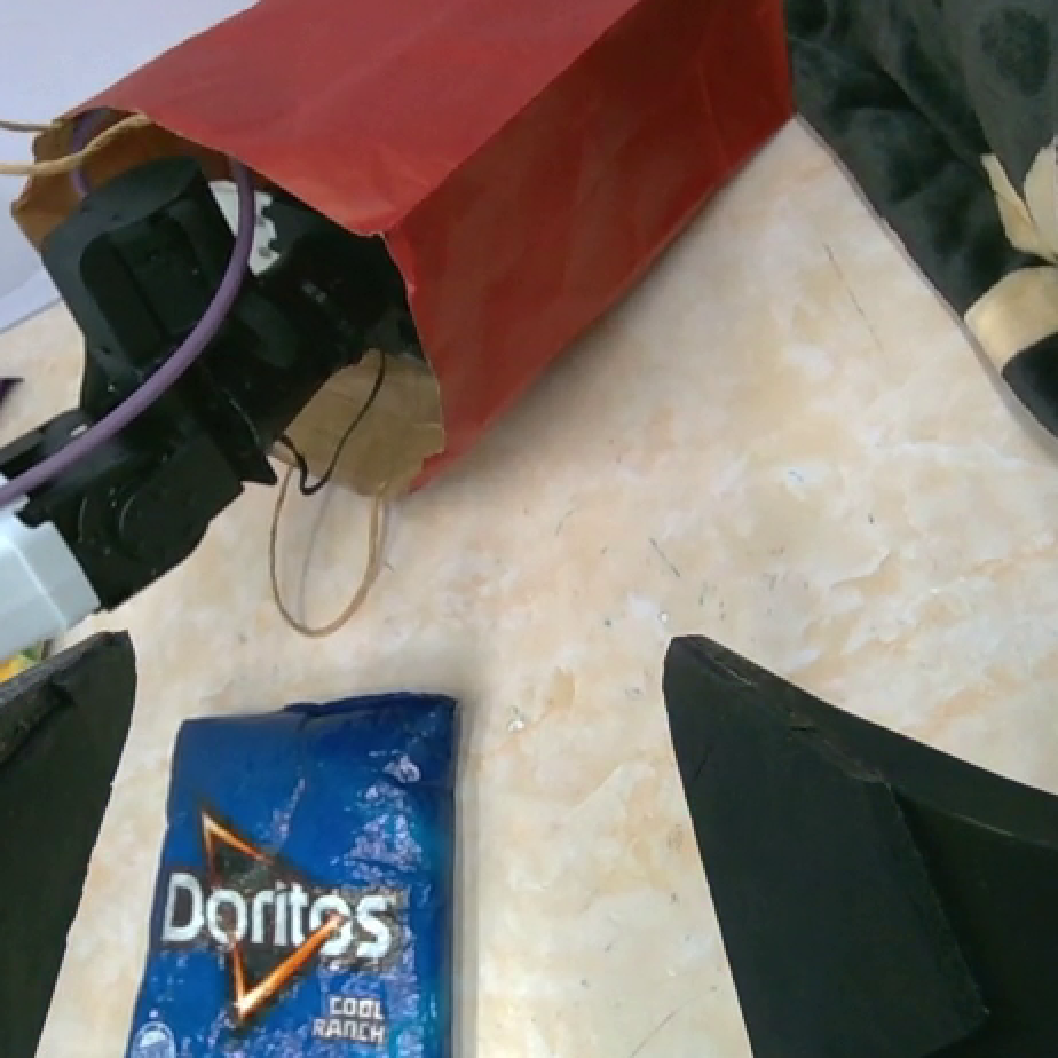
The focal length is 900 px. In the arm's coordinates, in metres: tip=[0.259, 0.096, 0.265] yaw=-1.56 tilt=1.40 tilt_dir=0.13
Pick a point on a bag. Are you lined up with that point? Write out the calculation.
Bag: at (525, 127)
Going straight down, the gripper lands at: (766, 848)
Offset right in the picture ≈ -0.005 m
Offset up in the picture ≈ 0.222 m
Picture right, in the arm's axes = (cos(yaw), sin(yaw)) = (cos(-1.56), sin(-1.56)) = (0.011, -1.000)
Picture up, in the arm's axes = (-sin(yaw), cos(yaw)) = (1.000, 0.011)
Move = offset right × picture right + offset up × picture up = -0.005 × (0.011, -1.000) + 0.222 × (1.000, 0.011) = (0.222, 0.007) m
New position = tip + move = (0.259, 0.096) + (0.222, 0.007) = (0.481, 0.103) m
Length of the move = √(0.222² + 0.007²) = 0.222 m
Lined up (within 0.02 m)? 0.222 ≥ 0.02, so no
